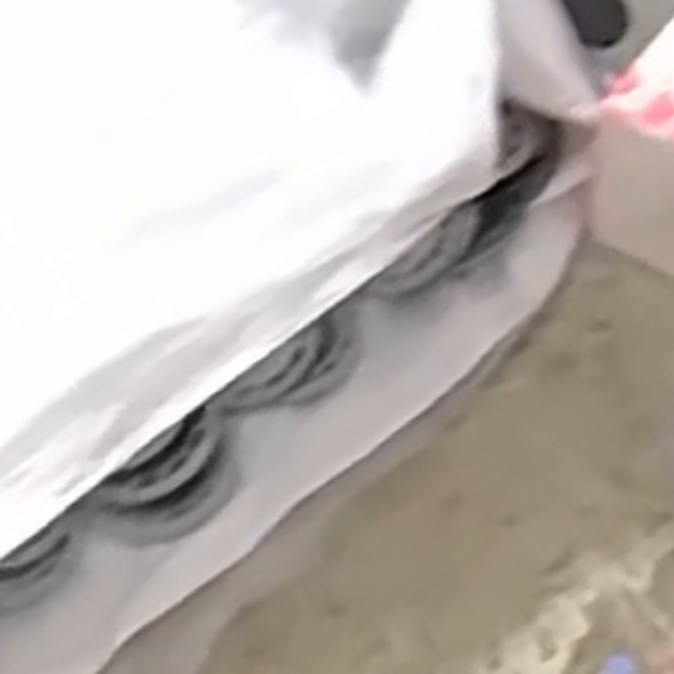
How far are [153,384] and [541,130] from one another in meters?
0.244

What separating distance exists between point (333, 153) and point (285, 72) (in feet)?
0.112

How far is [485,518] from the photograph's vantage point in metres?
0.559

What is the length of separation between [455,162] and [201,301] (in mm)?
95

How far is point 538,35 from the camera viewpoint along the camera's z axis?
60.8 cm

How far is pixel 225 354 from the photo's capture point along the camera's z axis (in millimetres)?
466

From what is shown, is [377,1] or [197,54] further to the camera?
[377,1]

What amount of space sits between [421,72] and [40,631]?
0.765 feet

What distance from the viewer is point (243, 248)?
1.582 ft

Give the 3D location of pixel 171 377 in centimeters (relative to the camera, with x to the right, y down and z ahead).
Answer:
(-4.8, 1.1, 45.7)

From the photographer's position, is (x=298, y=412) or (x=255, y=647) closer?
(x=255, y=647)

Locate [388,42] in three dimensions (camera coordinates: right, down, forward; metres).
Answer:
(0.019, -0.107, 0.557)

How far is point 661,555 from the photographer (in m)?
0.546

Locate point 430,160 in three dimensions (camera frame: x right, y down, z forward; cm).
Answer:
(3.1, -5.8, 50.4)

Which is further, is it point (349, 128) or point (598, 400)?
point (598, 400)

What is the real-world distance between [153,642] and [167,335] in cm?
13.0

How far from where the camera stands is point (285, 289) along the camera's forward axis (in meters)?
0.477

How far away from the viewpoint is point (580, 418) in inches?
22.73

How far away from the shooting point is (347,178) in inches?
19.70

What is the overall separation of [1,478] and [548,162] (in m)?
0.290

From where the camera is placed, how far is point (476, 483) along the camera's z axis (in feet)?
1.856
